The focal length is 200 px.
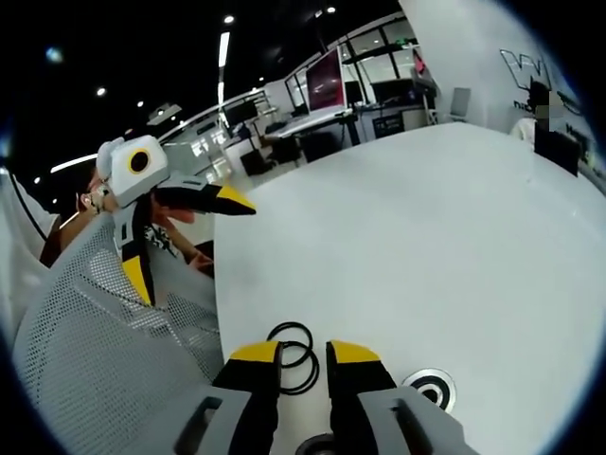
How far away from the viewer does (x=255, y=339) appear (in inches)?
6.64

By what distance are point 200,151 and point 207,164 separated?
425mm

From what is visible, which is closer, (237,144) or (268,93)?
(237,144)

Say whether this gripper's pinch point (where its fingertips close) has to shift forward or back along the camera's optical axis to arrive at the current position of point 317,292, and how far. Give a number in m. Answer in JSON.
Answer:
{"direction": "forward", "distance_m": 0.067}

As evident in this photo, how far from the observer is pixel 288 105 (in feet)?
14.32

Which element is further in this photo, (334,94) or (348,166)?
(334,94)

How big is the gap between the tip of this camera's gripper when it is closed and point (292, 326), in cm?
5.0

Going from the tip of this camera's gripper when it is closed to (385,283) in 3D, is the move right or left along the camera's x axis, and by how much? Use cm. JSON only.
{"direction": "right", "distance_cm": 7.2}

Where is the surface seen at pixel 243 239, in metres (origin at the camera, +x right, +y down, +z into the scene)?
(-0.100, -0.005, 0.316)

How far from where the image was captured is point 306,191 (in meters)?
0.39

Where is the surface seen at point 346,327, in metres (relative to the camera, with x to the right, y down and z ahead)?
(0.034, 0.071, 0.154)

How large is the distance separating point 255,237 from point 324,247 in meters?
0.12

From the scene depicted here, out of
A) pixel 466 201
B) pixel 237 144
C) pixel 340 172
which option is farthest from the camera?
pixel 237 144

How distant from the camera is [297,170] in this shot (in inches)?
20.51

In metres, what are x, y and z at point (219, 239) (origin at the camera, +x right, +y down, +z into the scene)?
(-0.158, -0.006, 0.346)

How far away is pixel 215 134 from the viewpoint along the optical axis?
4.13 metres

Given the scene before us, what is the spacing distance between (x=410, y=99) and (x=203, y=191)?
8.308 ft

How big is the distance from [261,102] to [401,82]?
3.59m

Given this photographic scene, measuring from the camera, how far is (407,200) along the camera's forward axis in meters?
0.26

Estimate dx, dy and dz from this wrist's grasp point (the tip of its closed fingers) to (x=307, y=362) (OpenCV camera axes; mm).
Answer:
(-2, 34, 14)

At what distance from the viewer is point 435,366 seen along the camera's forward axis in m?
0.10

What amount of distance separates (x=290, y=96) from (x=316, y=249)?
18.341ft

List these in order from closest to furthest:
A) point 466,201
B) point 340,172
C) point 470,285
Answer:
point 470,285 → point 466,201 → point 340,172

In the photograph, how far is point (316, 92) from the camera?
2.074 feet

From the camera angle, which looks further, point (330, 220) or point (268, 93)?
point (268, 93)

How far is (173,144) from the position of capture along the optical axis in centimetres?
385.8

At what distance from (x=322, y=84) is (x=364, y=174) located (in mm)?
489
